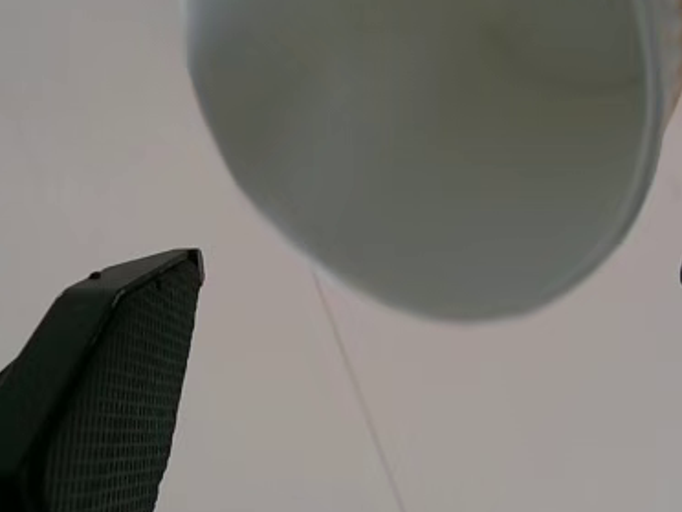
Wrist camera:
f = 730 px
**What's the depth to the surface at x=52, y=21? Use mm. No need to be exact.**
304 mm

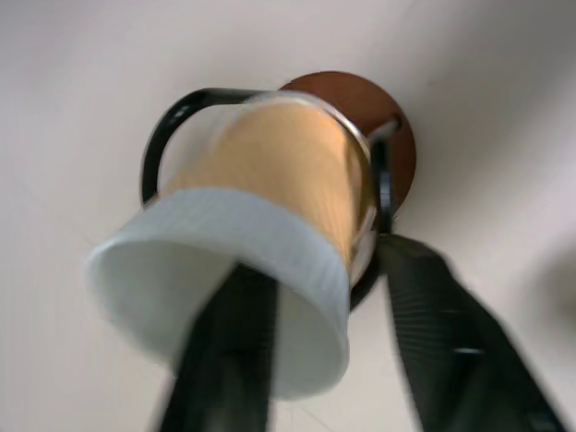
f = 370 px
**What's the depth to the surface at x=545, y=237? Use mm. No need to be exact.**
217 mm

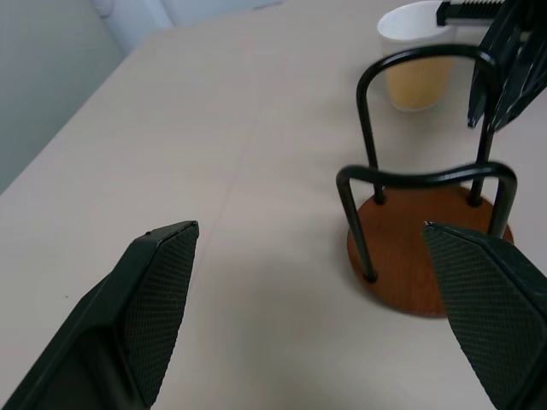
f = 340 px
**What's the depth to the surface at x=332, y=263? Use mm. No need to be exact.**
280 mm

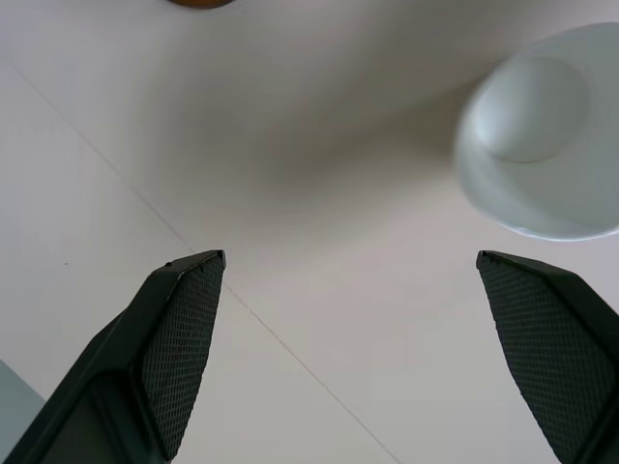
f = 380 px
**What's the depth to the surface at x=557, y=397? Use mm. No need to be exact.**
72 mm

